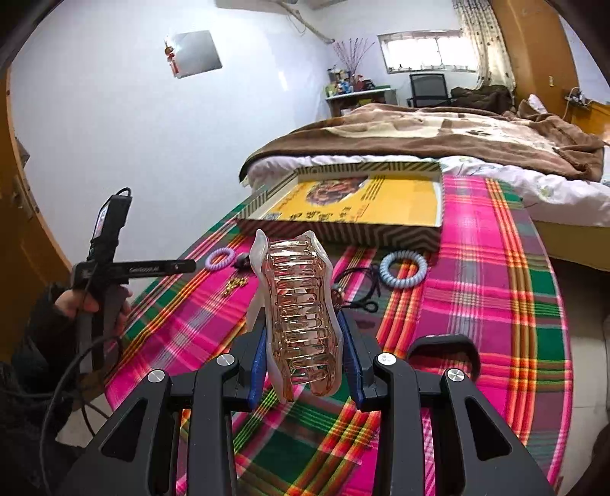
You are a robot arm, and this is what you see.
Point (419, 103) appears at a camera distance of 1986 mm.
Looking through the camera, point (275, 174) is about 913 mm away.
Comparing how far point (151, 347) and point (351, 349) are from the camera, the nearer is point (351, 349).
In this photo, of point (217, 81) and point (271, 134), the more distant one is point (271, 134).
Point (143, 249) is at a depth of 1177 mm.
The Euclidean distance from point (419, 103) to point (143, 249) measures 2932 mm.
